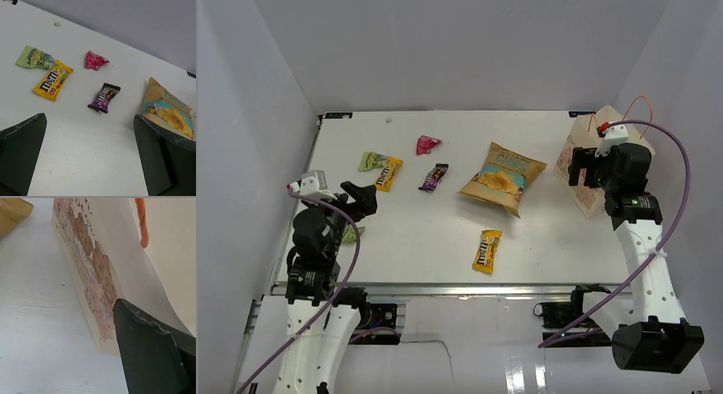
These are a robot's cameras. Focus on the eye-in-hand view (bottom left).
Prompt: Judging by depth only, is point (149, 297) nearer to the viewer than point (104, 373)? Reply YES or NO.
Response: YES.

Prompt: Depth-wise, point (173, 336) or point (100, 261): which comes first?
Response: That would be point (173, 336).

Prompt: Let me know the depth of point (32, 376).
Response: It's roughly 36.8 centimeters from the lens.

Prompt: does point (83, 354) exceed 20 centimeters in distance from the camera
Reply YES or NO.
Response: YES.

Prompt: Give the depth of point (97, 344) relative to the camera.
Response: I'd say 38.5 centimeters.

